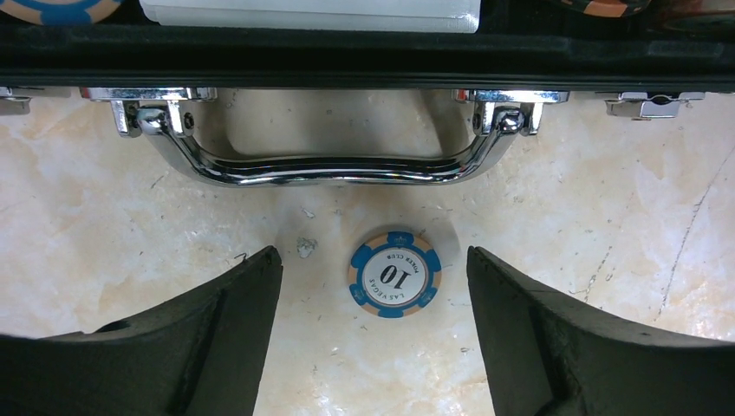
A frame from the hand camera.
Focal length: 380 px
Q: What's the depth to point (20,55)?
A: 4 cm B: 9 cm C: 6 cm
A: B
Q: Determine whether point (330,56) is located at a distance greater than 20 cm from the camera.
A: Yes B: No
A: B
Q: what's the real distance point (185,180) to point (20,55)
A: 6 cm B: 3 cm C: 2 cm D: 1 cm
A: A
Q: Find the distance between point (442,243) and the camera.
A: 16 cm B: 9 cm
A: A
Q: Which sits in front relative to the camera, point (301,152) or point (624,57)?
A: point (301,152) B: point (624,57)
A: B
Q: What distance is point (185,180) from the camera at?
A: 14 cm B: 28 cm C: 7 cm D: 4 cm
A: A
